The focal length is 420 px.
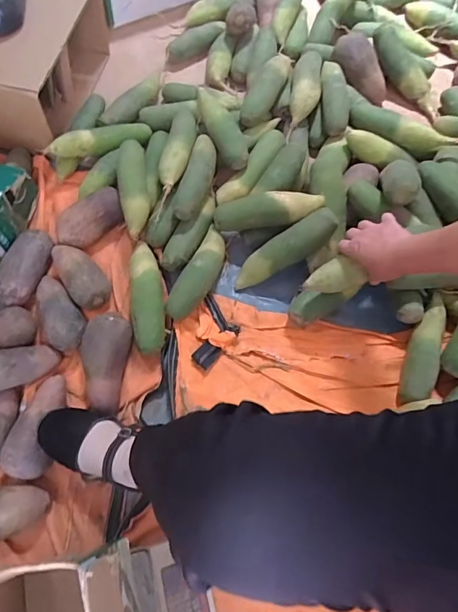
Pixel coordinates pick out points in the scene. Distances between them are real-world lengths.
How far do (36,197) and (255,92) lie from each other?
0.500 metres

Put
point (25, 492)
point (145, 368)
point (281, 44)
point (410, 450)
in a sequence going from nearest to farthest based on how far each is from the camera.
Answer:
1. point (410, 450)
2. point (25, 492)
3. point (145, 368)
4. point (281, 44)

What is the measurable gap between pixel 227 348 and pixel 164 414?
0.159m

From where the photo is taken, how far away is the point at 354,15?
1070 millimetres

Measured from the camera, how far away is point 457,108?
0.975 m

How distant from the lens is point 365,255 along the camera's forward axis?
64.2cm

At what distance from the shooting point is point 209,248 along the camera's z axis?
782 mm

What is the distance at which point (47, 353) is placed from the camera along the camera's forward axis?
0.676 metres

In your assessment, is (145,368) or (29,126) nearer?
(145,368)

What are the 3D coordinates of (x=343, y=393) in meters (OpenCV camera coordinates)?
(0.188, 0.148, 0.748)

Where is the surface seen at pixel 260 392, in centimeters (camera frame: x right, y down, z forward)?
(4.9, 14.7, 73.5)

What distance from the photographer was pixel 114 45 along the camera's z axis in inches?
41.05

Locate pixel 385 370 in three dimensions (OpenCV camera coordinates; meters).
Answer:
(0.263, 0.110, 0.769)

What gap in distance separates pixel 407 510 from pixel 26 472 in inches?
20.32

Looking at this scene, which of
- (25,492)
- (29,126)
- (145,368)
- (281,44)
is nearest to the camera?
(25,492)

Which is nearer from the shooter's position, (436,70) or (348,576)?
(348,576)

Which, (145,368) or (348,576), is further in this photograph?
(145,368)

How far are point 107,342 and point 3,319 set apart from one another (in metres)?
0.186

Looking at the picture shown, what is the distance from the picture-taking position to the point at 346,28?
107.3 cm

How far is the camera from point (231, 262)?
835 millimetres

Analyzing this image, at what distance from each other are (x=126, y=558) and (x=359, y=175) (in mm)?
785

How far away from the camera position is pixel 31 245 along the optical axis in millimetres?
727

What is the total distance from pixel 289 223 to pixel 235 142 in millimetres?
208
